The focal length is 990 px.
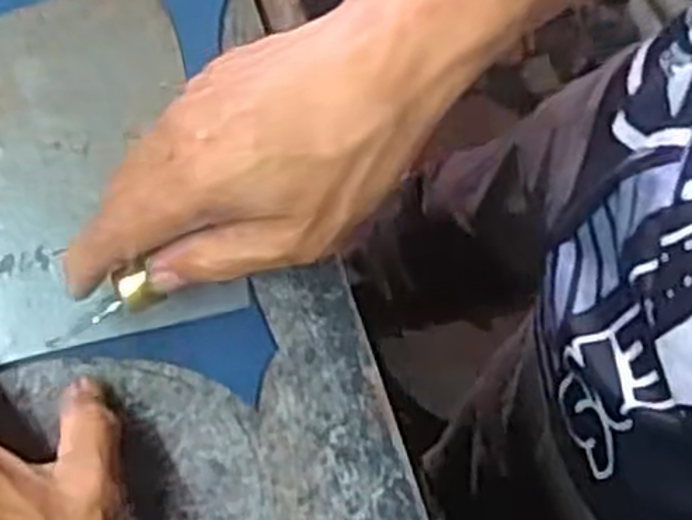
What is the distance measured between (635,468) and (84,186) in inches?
12.19

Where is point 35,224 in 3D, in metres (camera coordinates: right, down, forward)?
(-0.131, -0.015, 0.409)

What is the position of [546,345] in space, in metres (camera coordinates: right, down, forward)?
(0.115, 0.049, 0.593)

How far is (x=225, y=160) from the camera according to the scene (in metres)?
0.319

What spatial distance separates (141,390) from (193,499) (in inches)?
1.95

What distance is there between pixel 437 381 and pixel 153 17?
0.950 metres

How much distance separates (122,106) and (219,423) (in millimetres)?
143

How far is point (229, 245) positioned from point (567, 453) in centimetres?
32.1

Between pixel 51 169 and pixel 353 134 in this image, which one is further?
pixel 51 169

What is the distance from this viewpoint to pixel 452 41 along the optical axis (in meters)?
0.317

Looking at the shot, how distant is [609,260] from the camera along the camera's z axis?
546 millimetres

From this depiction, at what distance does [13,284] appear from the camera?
1.325 feet

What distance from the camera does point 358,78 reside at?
316 millimetres

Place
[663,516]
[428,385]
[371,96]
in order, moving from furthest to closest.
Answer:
[428,385] → [663,516] → [371,96]

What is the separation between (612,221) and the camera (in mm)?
537

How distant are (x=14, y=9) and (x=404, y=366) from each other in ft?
3.119

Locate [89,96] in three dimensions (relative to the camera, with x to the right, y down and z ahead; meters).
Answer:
(-0.112, -0.071, 0.423)

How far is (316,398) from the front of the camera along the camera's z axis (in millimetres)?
413

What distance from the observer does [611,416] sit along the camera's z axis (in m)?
0.525

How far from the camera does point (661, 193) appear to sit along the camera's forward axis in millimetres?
489

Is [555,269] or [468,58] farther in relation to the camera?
[555,269]

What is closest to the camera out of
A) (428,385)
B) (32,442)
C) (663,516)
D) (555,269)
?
(32,442)

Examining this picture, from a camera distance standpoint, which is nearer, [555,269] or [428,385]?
[555,269]
